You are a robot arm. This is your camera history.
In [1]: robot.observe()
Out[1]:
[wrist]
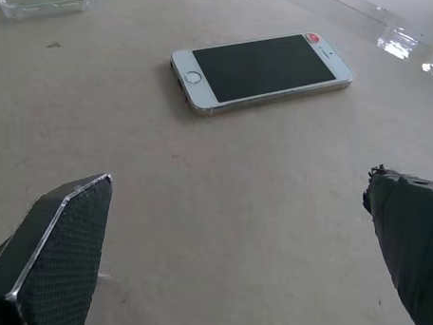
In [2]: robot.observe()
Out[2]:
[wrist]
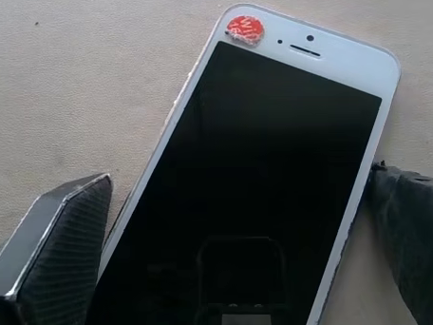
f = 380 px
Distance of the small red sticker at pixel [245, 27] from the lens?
0.120 m.
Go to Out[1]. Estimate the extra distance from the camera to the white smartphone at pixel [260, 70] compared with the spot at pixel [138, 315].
0.094 m.
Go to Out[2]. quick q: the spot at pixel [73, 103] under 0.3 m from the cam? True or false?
True.
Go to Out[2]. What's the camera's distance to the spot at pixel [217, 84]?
0.114 m.
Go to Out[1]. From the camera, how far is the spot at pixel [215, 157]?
0.206 m.
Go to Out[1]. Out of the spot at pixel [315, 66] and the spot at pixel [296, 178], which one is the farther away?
The spot at pixel [315, 66].
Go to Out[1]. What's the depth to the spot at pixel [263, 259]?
0.171 m.
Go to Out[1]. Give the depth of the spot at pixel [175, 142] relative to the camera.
0.211 m.
